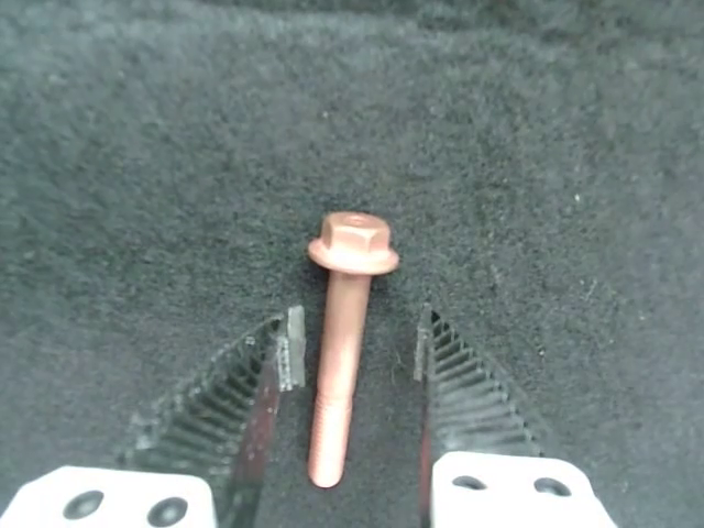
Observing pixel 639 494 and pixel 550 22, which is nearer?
pixel 550 22

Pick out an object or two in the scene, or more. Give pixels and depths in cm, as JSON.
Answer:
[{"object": "copper bolt", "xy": [350, 319], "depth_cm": 12.5}, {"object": "black tabletop", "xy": [166, 165], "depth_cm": 12.3}]

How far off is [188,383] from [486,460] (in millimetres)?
56

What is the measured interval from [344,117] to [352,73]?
0.034ft

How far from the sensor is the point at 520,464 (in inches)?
3.02

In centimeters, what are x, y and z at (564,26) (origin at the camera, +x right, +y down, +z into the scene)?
(5.4, -5.5, 12.1)

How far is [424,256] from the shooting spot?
13.4cm

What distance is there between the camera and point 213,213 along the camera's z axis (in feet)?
0.416

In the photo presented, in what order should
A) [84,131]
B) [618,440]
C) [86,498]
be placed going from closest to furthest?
[86,498]
[84,131]
[618,440]

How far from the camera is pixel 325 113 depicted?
0.122m

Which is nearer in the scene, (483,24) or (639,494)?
(483,24)

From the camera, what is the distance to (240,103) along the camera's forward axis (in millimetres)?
120

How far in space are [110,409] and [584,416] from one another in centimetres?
13.9

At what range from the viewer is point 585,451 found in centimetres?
15.6

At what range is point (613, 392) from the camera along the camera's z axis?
151 mm

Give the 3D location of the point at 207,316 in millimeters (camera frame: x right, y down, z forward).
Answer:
(-36, 16, 134)

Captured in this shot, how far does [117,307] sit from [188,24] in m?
0.073

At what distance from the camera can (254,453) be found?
9.6 centimetres
